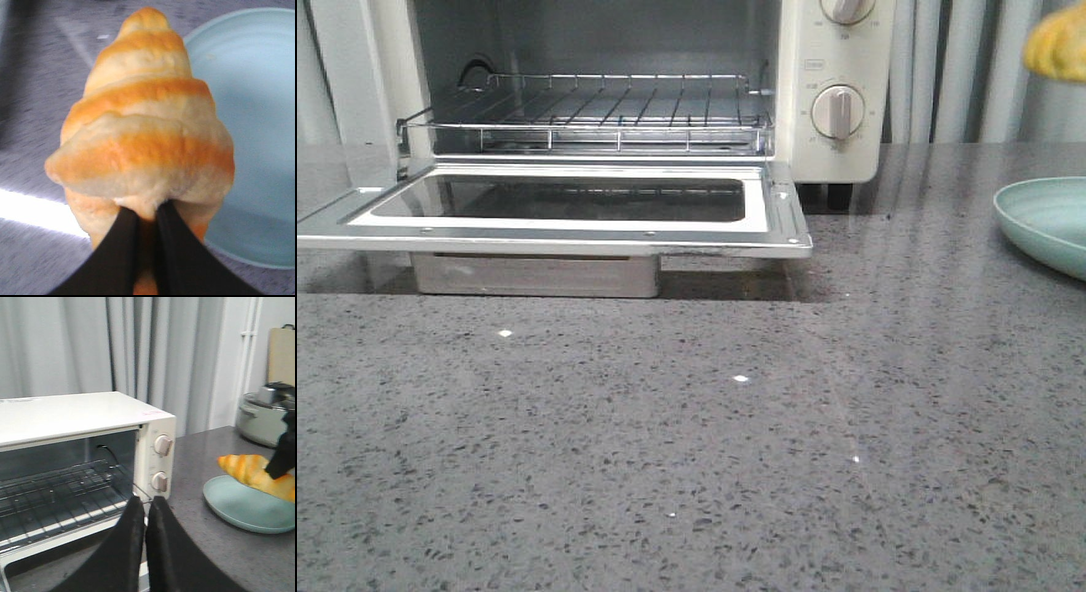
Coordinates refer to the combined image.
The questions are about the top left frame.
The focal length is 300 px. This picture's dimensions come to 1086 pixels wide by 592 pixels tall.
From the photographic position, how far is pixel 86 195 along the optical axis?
0.11m

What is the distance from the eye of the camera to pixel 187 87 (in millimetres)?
117

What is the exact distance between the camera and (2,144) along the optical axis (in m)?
0.28

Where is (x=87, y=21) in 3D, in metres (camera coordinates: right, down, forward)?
(-0.057, -0.117, 0.281)

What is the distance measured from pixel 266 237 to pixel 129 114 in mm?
196

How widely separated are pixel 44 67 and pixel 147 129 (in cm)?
21.0

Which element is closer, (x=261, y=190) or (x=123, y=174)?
(x=123, y=174)

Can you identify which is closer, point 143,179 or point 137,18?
point 143,179

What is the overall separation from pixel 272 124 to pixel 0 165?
0.24 meters

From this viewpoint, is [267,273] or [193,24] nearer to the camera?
[267,273]

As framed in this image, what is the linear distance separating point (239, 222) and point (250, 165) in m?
0.05

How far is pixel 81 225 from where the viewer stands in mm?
120

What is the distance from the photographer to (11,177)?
0.27 m

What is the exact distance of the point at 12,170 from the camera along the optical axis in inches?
10.72

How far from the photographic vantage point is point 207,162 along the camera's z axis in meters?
0.11

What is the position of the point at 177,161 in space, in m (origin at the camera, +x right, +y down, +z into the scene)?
(0.010, 0.005, 0.104)

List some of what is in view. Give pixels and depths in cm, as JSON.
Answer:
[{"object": "bread", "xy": [144, 133], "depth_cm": 10.4}, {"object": "plate", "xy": [276, 122], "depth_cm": 25.7}]

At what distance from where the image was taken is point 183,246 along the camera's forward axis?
8.1 centimetres
